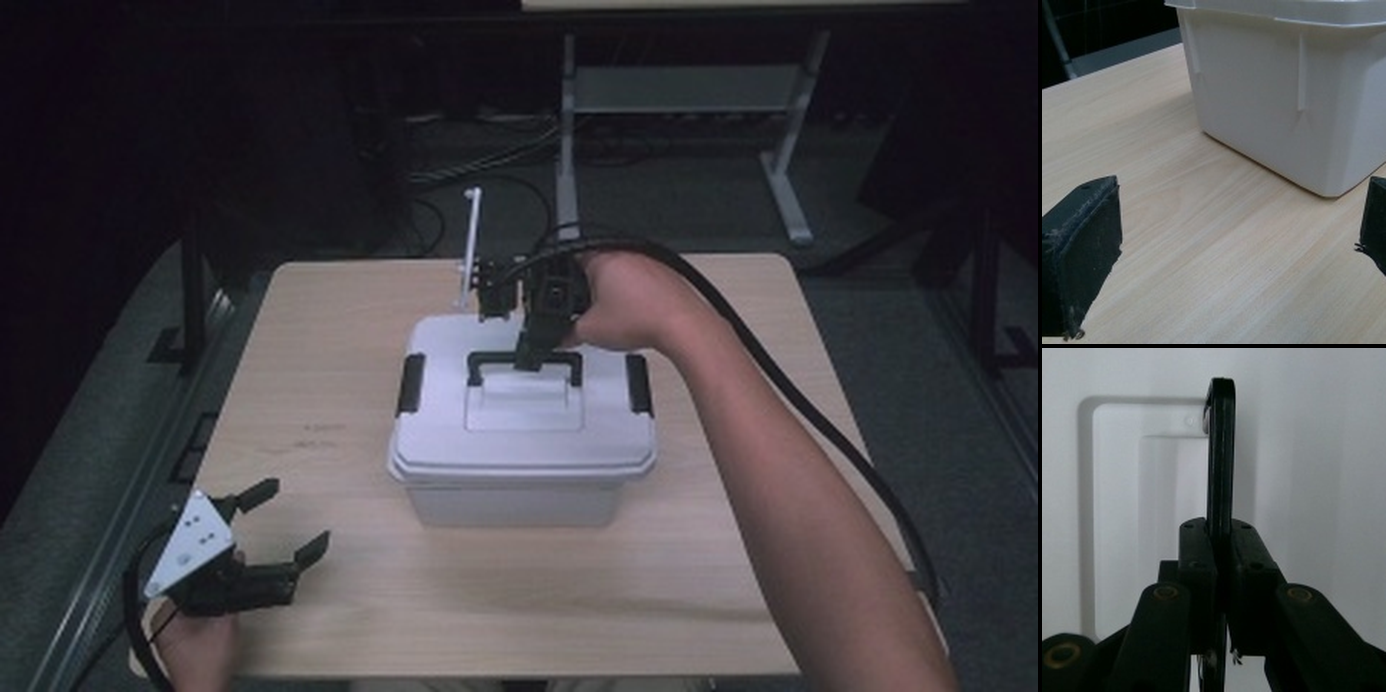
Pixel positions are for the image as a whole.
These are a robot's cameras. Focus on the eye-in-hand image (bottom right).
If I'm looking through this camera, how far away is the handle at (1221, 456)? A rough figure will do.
It's 0.09 meters away.
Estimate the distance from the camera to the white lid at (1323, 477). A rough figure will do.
0.33 meters from the camera.
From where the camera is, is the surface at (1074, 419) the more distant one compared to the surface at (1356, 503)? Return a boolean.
False
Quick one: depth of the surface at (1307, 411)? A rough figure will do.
That's 0.32 meters.
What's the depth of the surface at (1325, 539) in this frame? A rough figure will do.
The depth is 0.34 meters.
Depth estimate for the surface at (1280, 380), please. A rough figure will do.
Looks like 0.31 meters.
